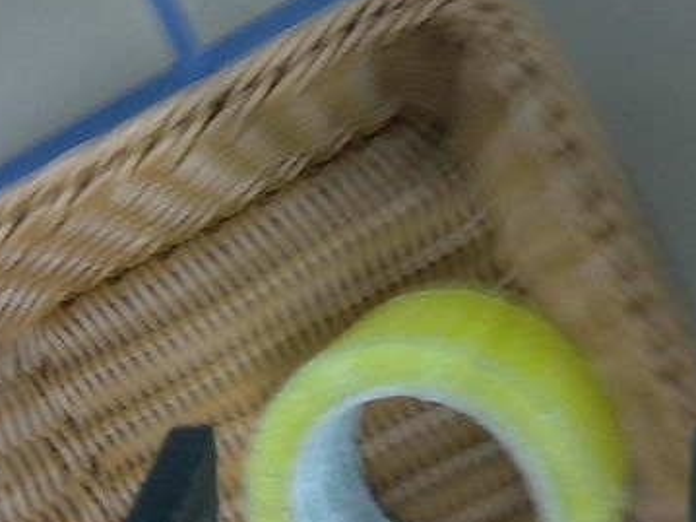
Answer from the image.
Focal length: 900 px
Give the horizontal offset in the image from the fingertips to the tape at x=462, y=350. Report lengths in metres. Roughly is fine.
0.01 m to the right.
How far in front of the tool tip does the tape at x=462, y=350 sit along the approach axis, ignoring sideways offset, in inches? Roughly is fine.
Around 4 in.
